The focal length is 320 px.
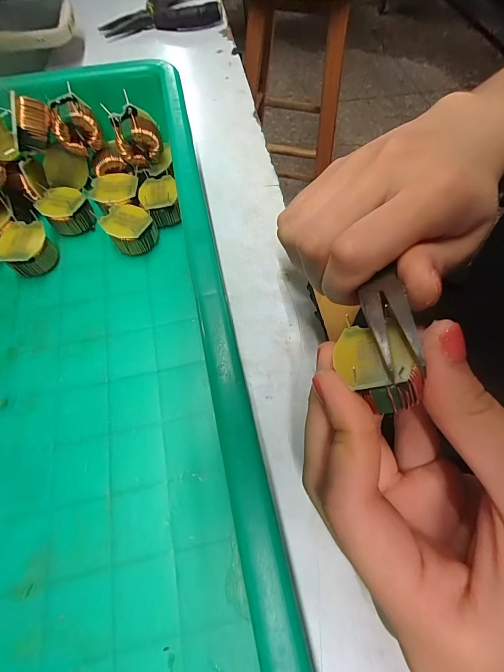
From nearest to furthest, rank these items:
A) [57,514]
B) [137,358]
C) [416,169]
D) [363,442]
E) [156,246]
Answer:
[363,442] → [416,169] → [57,514] → [137,358] → [156,246]

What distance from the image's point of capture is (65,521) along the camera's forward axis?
0.141m

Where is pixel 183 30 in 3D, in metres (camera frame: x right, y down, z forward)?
(-0.074, -0.330, 0.342)

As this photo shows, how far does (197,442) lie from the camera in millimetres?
155

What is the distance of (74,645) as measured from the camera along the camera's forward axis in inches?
4.83

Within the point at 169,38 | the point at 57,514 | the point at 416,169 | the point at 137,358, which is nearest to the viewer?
the point at 416,169

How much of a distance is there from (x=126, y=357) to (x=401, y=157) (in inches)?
6.23

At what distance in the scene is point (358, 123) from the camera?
147.0 cm

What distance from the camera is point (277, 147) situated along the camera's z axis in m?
0.774

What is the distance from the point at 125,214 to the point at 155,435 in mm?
134

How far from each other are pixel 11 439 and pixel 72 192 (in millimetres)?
152

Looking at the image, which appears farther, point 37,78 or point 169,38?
point 169,38

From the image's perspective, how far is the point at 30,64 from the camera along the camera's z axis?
0.306m

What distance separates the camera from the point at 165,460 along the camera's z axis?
15.1 centimetres

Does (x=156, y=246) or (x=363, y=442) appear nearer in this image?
(x=363, y=442)

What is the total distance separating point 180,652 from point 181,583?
2.1 cm

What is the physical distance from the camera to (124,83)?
0.198 m

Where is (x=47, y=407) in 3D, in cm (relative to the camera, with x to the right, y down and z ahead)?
(-10.5, 3.7, 16.3)

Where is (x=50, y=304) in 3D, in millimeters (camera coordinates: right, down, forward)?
(-122, -19, 192)

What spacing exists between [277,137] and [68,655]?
1.681m

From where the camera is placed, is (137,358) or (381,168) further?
(137,358)

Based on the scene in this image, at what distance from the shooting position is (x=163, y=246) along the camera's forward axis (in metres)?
0.210

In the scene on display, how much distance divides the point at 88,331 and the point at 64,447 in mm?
63
